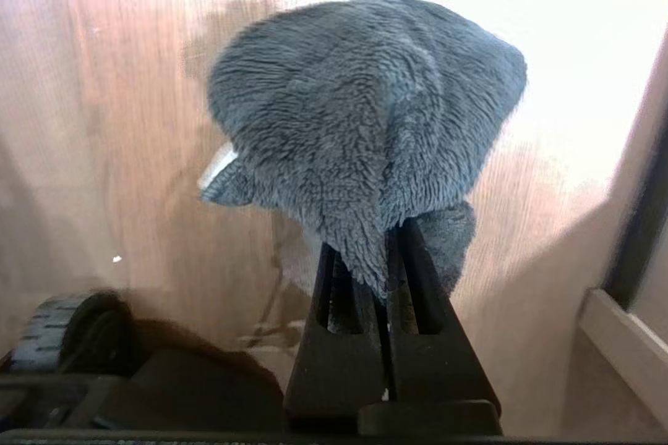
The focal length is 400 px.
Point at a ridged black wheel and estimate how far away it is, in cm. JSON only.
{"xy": [78, 339], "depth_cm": 46.7}
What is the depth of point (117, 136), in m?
0.46
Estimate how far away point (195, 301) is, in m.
0.56
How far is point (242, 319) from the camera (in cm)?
56.8
